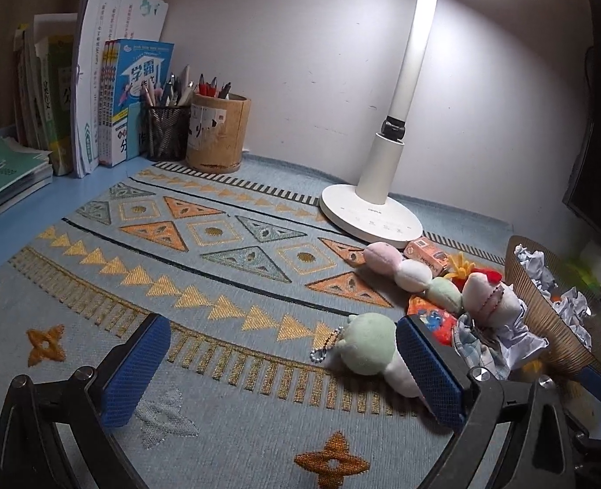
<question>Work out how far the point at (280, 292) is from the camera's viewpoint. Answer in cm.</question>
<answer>around 22.8 cm</answer>
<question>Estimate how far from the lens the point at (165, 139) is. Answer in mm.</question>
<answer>around 392 mm</answer>
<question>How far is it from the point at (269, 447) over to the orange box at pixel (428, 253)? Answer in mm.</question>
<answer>around 271 mm</answer>
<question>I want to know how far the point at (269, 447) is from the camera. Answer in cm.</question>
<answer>around 12.0 cm</answer>
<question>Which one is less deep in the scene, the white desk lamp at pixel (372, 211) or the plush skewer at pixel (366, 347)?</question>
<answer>the plush skewer</answer>
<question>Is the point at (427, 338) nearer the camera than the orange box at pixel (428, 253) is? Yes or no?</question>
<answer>yes</answer>
